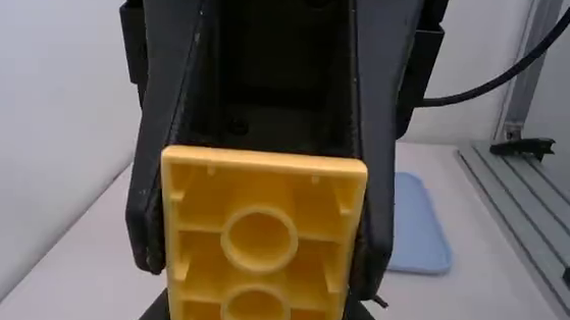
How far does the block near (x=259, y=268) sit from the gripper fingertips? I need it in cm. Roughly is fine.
3 cm.

